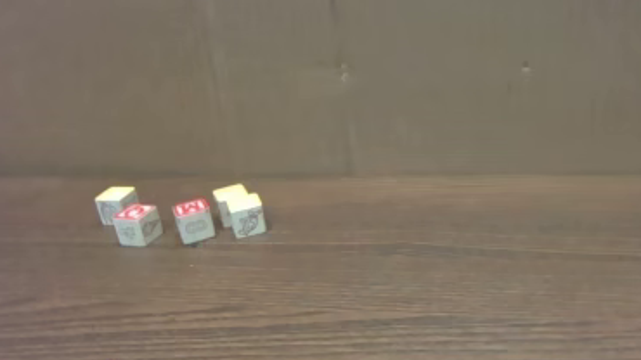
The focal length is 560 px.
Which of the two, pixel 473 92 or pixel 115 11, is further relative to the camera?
pixel 115 11

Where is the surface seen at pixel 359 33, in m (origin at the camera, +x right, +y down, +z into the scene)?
(0.042, -0.152, 0.588)

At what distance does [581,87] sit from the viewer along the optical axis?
54.0 cm

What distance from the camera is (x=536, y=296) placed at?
15.72 inches

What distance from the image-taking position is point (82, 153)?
762mm

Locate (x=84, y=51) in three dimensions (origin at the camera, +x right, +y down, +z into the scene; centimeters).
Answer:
(-27.3, -15.0, 69.9)

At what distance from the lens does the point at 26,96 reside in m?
0.75

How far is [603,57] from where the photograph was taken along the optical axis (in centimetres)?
52.3

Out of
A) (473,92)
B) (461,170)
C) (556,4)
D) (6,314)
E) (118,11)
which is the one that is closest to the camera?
(6,314)

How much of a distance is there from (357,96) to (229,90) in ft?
0.49

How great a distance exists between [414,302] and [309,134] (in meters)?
0.29

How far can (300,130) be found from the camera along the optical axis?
65.3 centimetres

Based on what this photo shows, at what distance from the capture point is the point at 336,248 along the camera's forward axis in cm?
50.8

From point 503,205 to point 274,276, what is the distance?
0.23 metres

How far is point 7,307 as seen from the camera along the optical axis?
497 millimetres

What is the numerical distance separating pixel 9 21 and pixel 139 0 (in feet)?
0.59

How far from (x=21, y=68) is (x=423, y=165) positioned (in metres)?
0.50

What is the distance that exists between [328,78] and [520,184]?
0.774 ft

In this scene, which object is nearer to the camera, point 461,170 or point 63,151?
point 461,170

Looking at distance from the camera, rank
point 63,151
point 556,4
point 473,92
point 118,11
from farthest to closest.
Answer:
point 63,151 > point 118,11 > point 473,92 > point 556,4

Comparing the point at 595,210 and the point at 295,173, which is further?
the point at 295,173

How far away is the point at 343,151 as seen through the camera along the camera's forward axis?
64.7cm

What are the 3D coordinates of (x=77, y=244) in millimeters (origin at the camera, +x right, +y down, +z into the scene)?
(-237, 65, 585)
